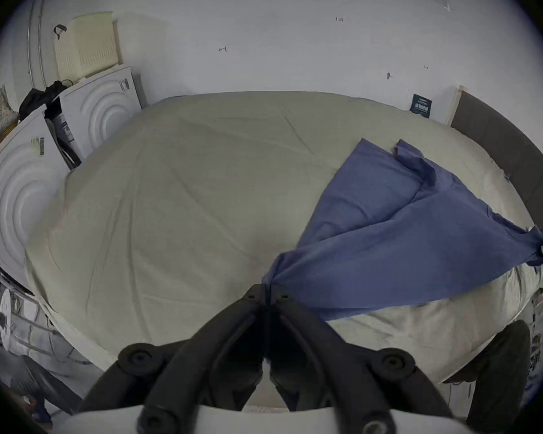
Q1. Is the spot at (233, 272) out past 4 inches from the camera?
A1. yes

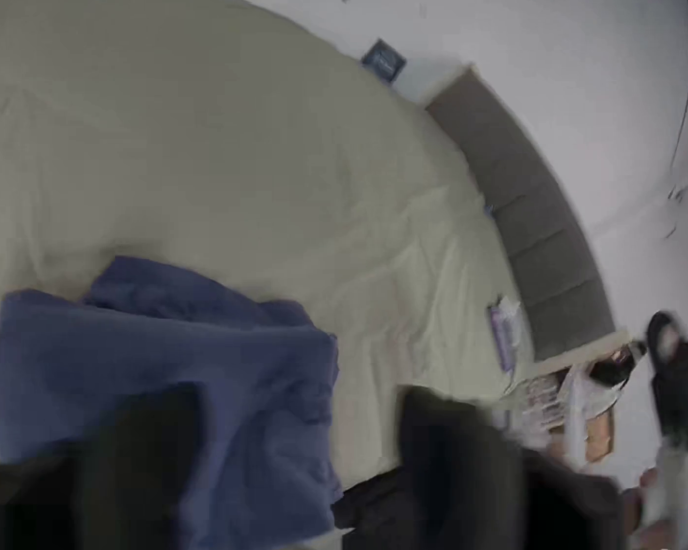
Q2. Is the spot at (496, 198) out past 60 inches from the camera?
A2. no

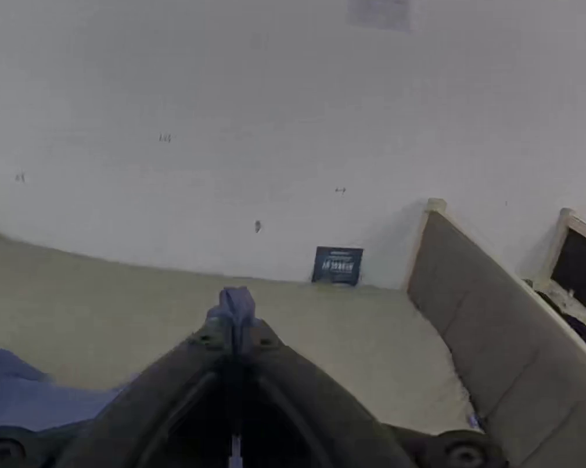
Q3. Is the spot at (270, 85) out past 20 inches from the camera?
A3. yes

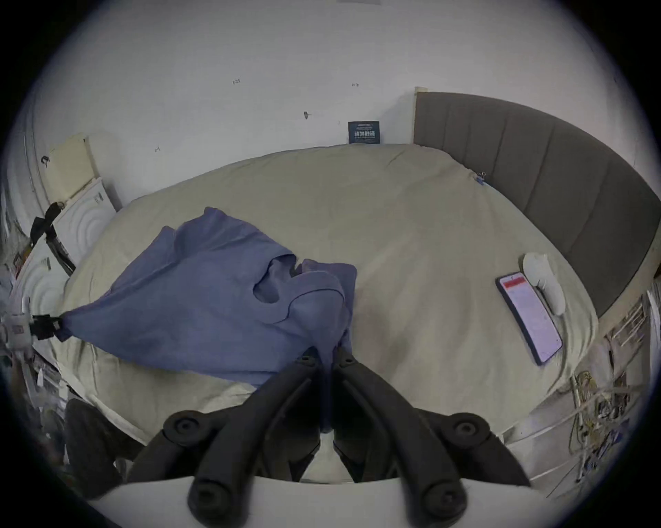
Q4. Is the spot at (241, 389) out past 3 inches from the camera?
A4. yes

